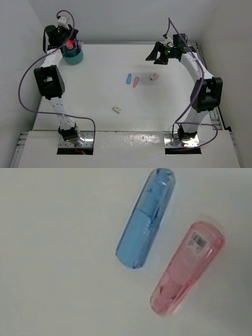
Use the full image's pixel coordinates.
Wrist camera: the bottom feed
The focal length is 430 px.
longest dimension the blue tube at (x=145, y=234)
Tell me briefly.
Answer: Maybe 0.085 meters.
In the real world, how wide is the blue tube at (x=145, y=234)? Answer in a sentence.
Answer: I'd estimate 0.026 meters.
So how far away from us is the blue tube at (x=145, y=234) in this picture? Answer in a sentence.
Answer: It's 0.351 meters away.
